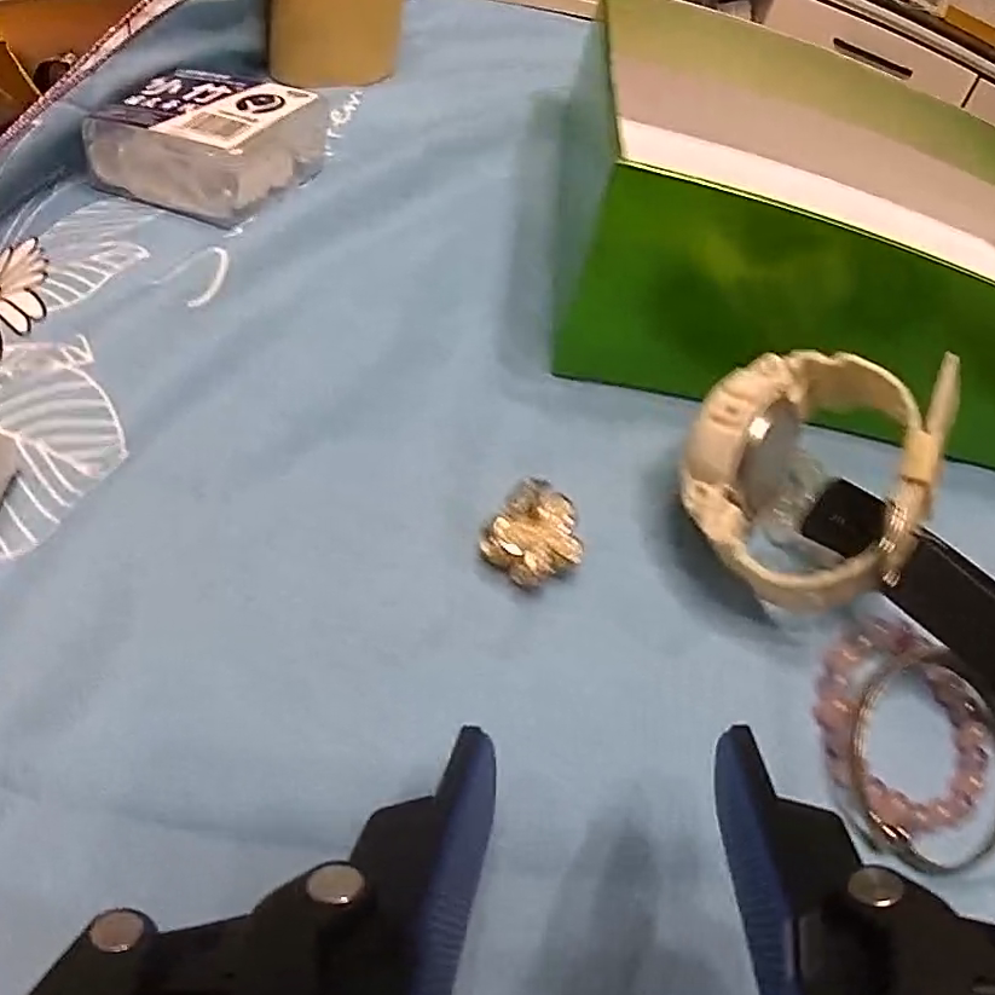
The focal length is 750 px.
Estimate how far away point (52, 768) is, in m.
0.117
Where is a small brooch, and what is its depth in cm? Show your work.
Pixel: (533, 531)
Opposite edges: (506, 576), (568, 498)
Apparent size = √((568 − 506)² + (576 − 498)²) = 100 px
Real size ≈ 2.3 cm
Distance = focal length × real size / apparent size = 750 × 2.3 / 100 = 17.2 cm
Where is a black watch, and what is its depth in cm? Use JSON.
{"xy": [978, 613], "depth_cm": 17.0}
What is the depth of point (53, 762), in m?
0.118
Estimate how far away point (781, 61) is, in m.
0.294
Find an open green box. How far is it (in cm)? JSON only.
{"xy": [845, 323], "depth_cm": 19.5}
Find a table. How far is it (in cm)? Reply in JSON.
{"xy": [217, 637], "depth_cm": 14.4}
